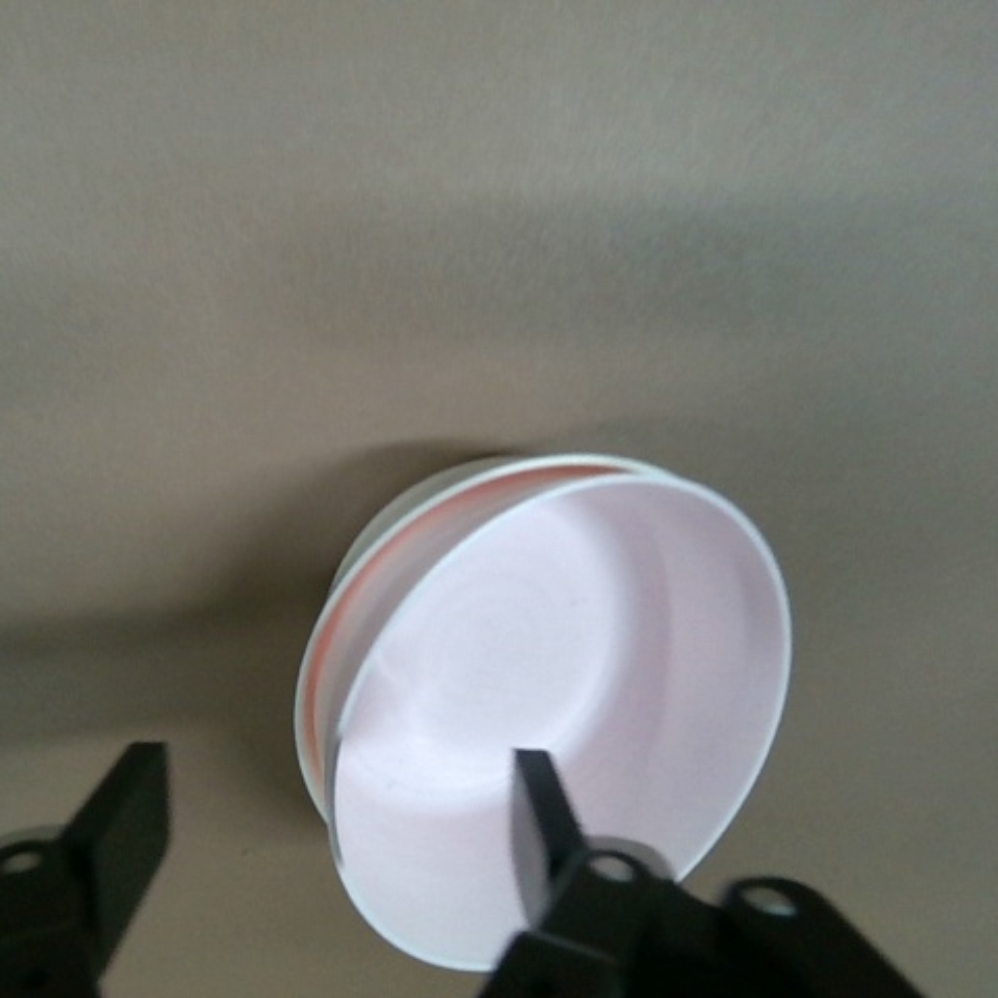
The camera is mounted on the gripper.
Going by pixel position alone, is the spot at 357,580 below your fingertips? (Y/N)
N
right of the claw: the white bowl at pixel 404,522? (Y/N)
Y
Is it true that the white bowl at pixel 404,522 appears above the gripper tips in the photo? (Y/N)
Y
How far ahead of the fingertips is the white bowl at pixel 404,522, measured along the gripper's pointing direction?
Approx. 8 mm
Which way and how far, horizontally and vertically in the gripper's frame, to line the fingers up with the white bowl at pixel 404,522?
Right 13 mm, then up 59 mm
